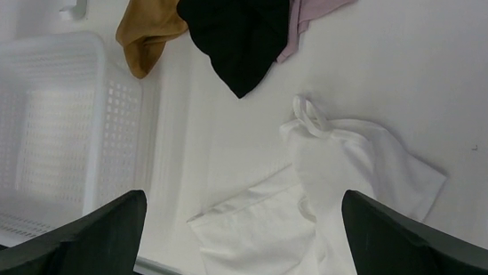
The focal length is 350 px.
Right now, the tan garment at pixel column 151, row 22 is 37.6 centimeters from the gripper tips.
